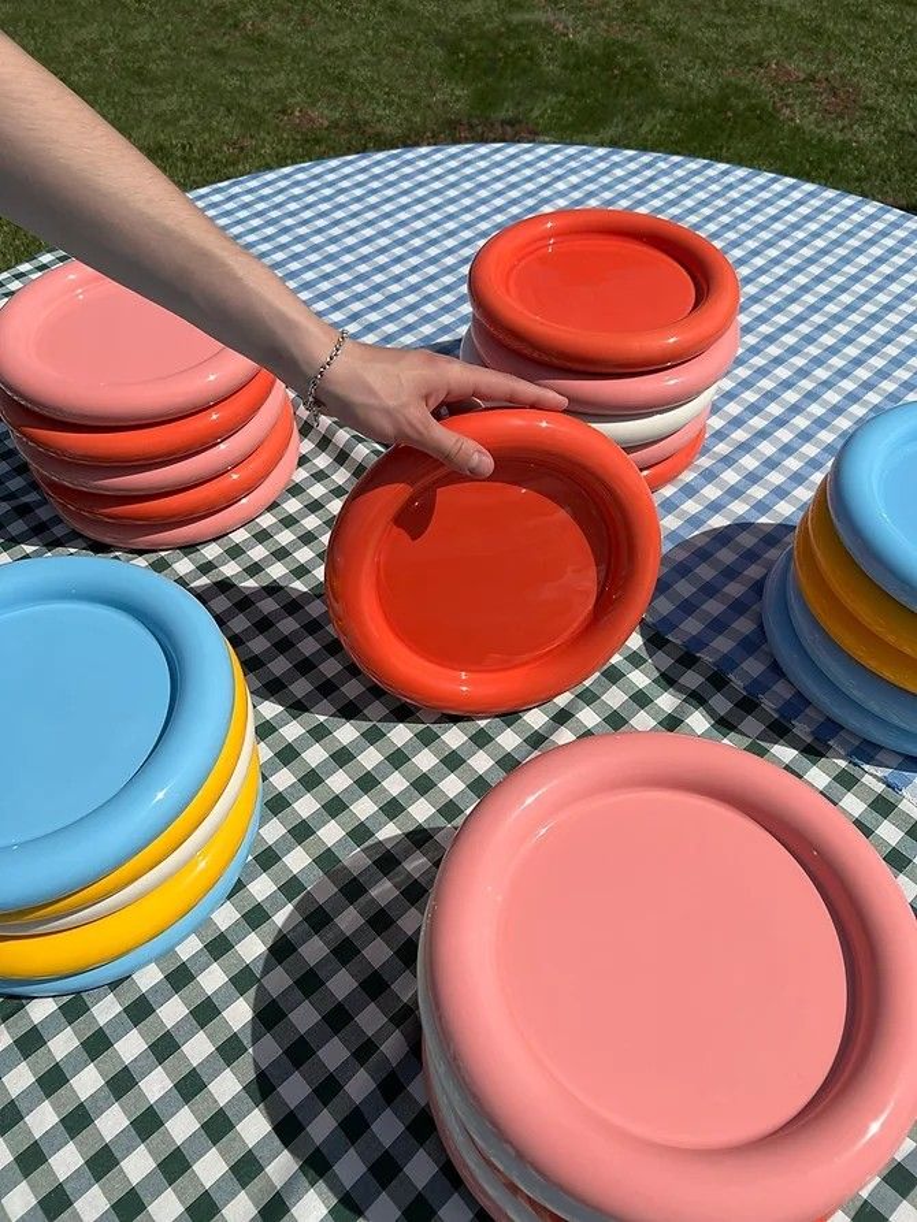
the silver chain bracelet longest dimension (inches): 2.6
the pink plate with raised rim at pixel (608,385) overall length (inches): 8.0
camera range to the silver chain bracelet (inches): 36.3
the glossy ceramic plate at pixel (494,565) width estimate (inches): 8.5
